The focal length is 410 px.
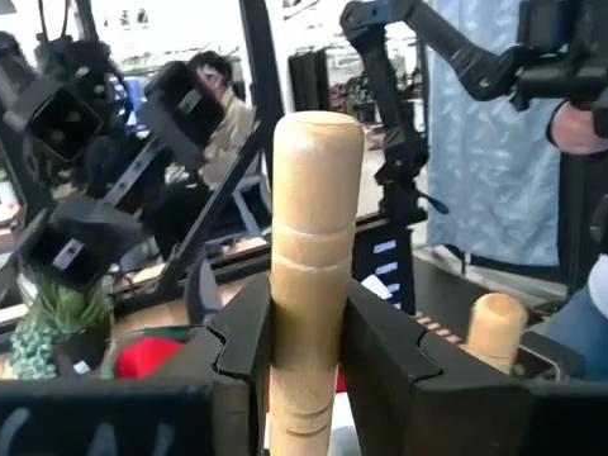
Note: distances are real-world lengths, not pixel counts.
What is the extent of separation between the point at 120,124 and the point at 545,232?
7.778ft

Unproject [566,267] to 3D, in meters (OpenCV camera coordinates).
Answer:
(1.326, 0.203, 2.186)

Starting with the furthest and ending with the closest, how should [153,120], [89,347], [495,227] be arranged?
[495,227], [89,347], [153,120]

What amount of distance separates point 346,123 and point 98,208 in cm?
24.7

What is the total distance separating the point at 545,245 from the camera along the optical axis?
2246 mm

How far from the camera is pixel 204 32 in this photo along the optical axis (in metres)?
2.648

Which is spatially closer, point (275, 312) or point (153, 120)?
point (275, 312)

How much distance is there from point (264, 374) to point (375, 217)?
2.455 ft

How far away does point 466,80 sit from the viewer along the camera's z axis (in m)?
0.647

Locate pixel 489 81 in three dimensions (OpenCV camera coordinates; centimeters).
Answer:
(27.3, -21.7, 63.3)

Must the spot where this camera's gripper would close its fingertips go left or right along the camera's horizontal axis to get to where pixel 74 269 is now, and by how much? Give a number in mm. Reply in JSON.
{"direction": "left", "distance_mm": 176}

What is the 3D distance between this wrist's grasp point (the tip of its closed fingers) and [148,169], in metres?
0.252

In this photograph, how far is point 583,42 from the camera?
0.598 metres

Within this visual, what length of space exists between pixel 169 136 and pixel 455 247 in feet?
8.329

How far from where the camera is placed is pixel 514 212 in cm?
230.6

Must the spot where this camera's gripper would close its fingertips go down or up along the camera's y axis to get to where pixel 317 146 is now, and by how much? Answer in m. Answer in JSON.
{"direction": "up", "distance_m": 0.035}

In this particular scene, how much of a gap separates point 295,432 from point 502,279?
260.5 cm

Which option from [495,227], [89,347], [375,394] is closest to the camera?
[375,394]

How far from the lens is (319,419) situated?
0.103 m

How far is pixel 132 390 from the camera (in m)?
0.034

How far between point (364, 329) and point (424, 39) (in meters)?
0.704

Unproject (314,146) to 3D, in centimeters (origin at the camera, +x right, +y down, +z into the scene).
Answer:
(0.2, -1.5, 7.8)

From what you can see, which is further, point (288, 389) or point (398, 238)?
point (398, 238)

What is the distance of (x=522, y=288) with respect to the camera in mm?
2378

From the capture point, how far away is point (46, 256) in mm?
284

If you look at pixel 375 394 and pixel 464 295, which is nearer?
pixel 375 394

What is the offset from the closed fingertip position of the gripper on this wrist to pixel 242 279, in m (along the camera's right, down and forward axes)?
(-0.105, 0.066, 0.573)
